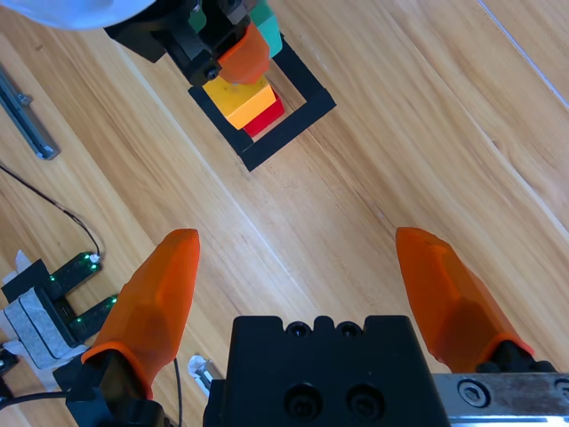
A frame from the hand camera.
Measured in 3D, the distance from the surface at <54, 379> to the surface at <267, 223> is 28 centimetres.
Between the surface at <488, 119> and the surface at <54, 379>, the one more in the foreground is the surface at <488, 119>.
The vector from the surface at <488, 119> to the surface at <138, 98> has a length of 33 centimetres.
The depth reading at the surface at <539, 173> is 30 centimetres.
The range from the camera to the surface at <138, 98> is 34 centimetres.
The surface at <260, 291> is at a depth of 33 centimetres.
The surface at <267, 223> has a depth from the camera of 33 centimetres.
